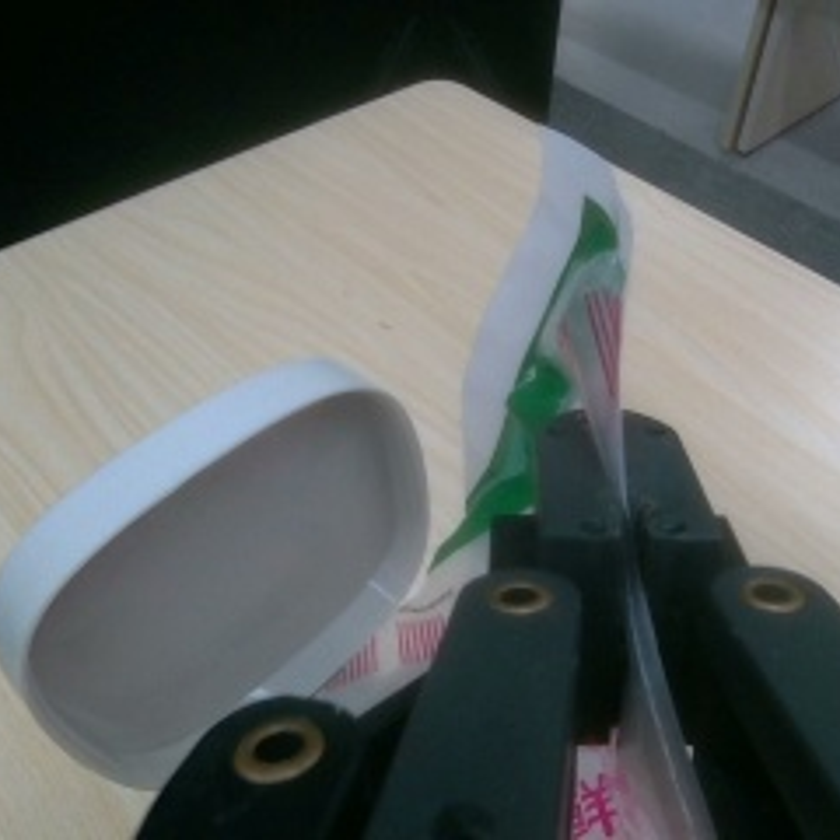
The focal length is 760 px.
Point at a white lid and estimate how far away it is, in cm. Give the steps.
Pixel: (211, 572)
Edge pixels: (27, 699), (415, 441)
Apparent span = sqrt((415 - 27)^2 + (699 - 441)^2) = 466 px
Physical span: about 7.4 cm
Distance from the camera = focal length * physical span / apparent span = 760 * 7.4 / 466 = 12.1 cm
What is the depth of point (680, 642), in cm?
7.8
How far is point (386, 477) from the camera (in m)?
0.153
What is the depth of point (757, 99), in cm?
159.8
